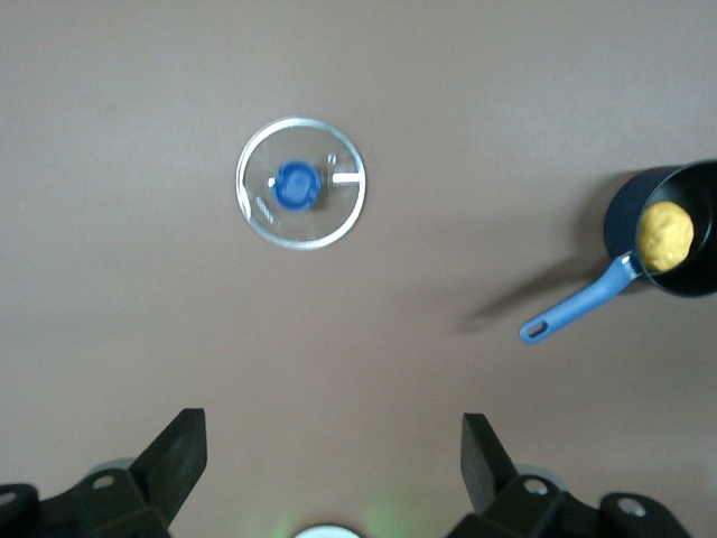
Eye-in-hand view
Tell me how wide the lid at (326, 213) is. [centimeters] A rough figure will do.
It measures about 18cm.
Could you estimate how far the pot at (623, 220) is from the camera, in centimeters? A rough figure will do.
Looks like 56cm.
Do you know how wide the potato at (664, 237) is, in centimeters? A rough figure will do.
Roughly 7cm.
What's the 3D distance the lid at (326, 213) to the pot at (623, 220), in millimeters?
About 390mm.
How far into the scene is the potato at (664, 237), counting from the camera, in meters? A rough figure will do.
Somewhere near 0.55m.
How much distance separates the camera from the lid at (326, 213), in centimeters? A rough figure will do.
60cm from the camera.
